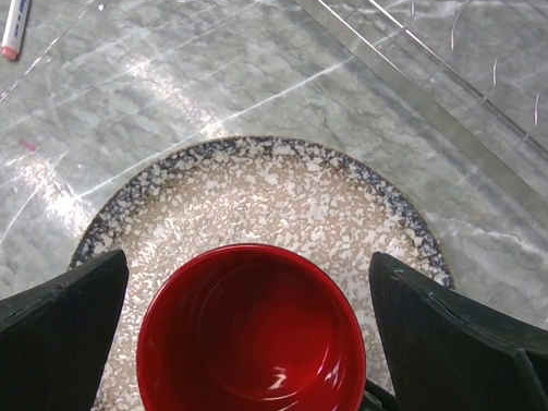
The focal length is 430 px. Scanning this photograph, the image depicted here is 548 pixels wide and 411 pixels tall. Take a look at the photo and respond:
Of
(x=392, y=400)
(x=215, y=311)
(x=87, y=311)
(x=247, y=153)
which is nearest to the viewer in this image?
(x=87, y=311)

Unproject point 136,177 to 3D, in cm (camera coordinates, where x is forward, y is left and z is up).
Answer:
(30.8, 10.0, 2.1)

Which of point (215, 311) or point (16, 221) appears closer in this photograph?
point (215, 311)

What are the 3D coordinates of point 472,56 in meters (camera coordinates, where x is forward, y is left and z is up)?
(0.332, -0.152, 0.114)

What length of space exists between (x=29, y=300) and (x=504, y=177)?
30.0cm

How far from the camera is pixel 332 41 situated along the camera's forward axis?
1.115 ft

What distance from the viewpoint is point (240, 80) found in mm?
338

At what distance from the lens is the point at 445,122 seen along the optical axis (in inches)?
11.75

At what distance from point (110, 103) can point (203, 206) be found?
0.386 ft

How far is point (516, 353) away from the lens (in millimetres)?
65

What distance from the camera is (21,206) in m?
0.33

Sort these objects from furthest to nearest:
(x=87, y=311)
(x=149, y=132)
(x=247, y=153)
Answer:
(x=149, y=132) → (x=247, y=153) → (x=87, y=311)

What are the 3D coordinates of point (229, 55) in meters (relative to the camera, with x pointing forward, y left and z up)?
(0.342, 0.036, 0.120)

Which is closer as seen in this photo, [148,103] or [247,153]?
[247,153]

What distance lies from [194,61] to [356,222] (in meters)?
0.18

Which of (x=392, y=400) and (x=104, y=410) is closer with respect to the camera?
(x=392, y=400)

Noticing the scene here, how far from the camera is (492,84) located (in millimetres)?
327

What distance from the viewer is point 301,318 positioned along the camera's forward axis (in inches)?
11.35

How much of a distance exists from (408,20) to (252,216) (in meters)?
0.20

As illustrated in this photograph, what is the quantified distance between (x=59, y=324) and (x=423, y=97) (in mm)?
272

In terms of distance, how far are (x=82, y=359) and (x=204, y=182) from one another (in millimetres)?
210

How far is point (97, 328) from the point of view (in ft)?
0.41

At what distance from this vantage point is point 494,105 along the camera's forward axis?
32.5 centimetres
